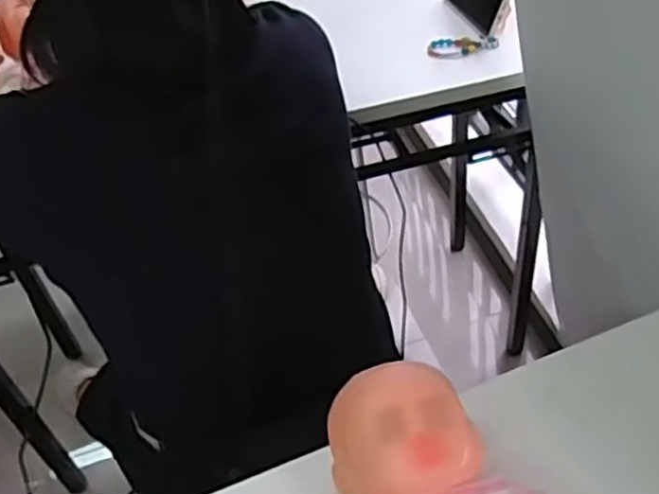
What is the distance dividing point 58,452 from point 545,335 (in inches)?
39.53

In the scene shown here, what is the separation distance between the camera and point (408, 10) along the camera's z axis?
1252mm

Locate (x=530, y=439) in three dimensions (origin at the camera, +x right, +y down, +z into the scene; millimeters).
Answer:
(195, 186, 670)

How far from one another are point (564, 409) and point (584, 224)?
45.2 cm

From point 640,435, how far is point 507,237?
1.153 m

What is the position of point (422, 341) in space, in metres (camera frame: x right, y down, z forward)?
(0.382, 0.381, 2.849)

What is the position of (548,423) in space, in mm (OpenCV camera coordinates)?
(212, 170, 665)

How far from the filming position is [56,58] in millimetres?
639

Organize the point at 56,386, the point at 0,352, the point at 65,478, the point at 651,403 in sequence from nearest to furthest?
1. the point at 651,403
2. the point at 0,352
3. the point at 65,478
4. the point at 56,386

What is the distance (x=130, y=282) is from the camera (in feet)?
2.325

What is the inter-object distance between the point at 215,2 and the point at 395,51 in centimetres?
57.1

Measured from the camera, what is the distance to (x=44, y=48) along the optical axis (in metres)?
0.637

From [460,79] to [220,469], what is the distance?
2.112 feet

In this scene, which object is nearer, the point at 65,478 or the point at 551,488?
the point at 551,488

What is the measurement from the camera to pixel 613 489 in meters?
0.621

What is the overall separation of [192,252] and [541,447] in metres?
0.380

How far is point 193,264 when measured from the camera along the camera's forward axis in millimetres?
691

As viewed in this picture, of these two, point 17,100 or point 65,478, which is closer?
point 17,100

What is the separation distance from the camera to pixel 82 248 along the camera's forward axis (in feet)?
2.299

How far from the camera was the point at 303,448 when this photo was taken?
754 mm

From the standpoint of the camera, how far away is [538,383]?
26.70 inches

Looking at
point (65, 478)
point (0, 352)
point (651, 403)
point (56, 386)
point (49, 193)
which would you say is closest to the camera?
point (651, 403)

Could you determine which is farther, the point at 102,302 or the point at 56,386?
the point at 56,386
